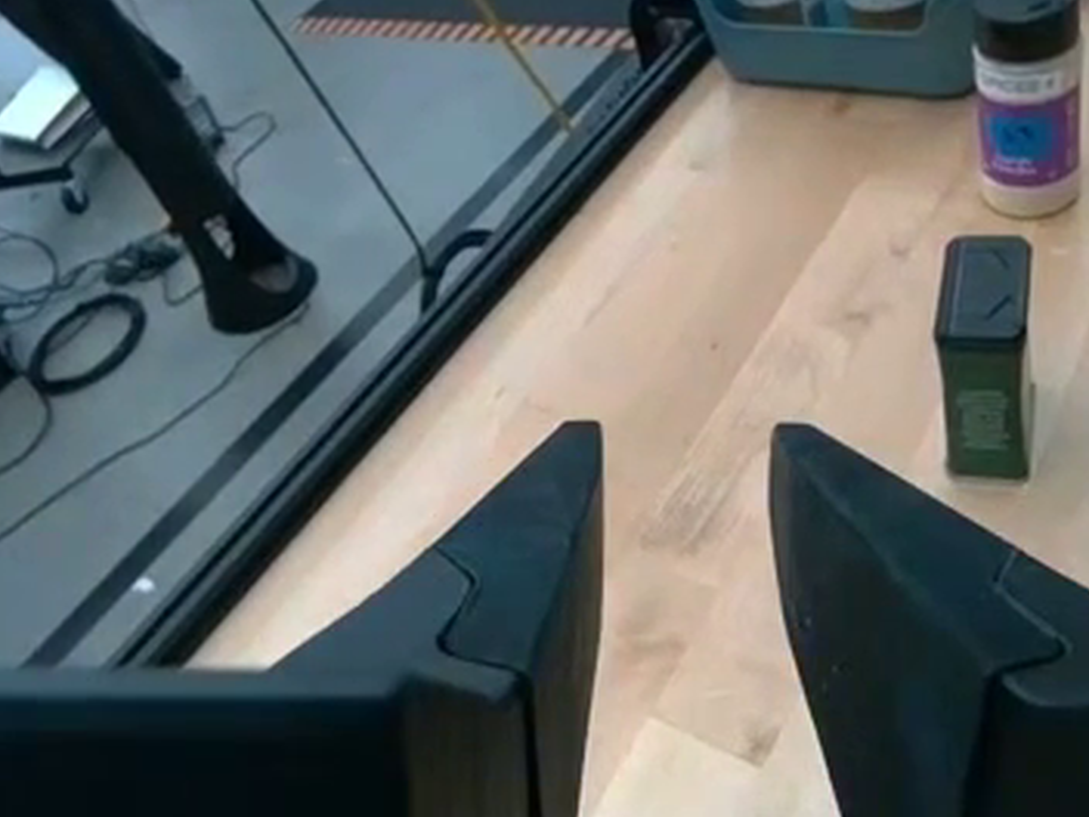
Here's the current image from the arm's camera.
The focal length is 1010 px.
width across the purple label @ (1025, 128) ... 4.3 centimetres
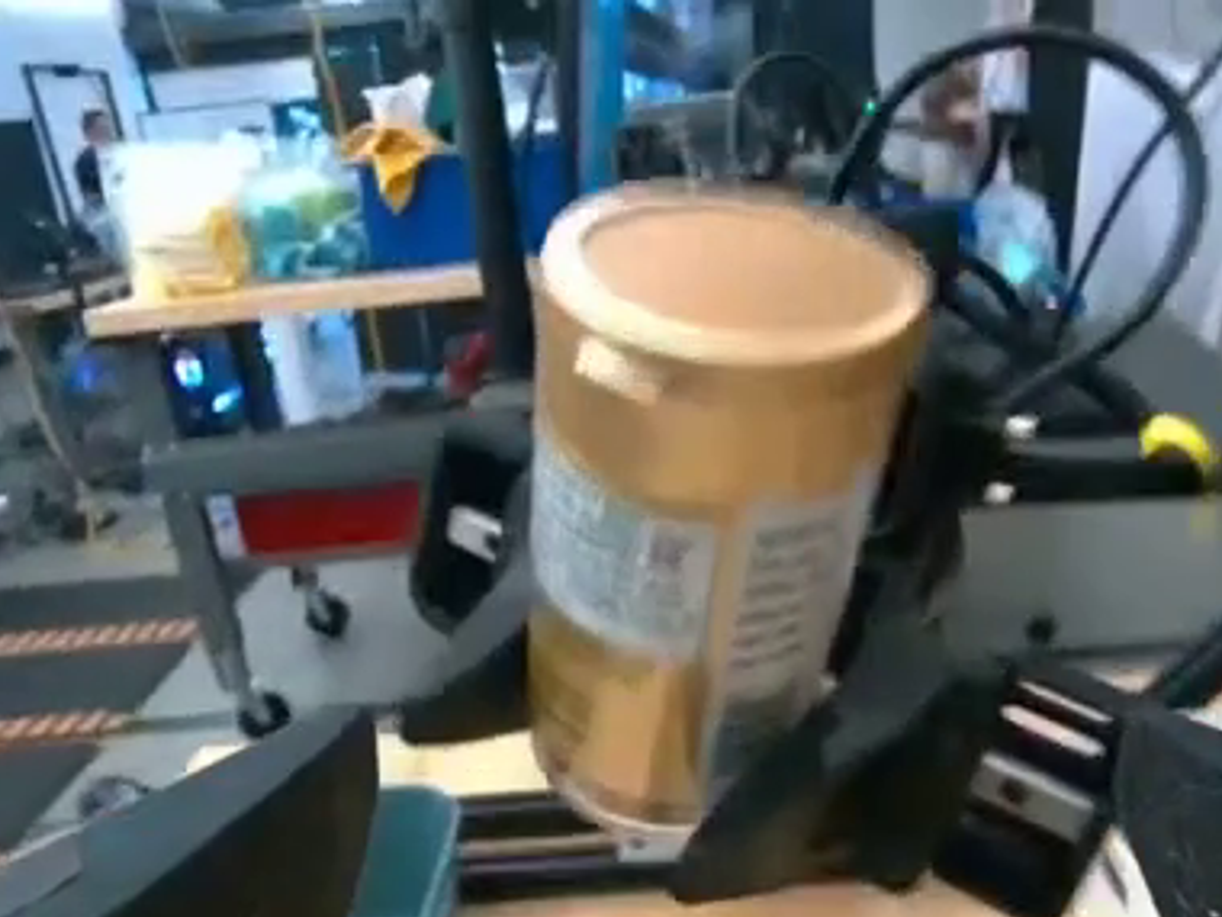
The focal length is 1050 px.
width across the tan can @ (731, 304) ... 5.2 centimetres
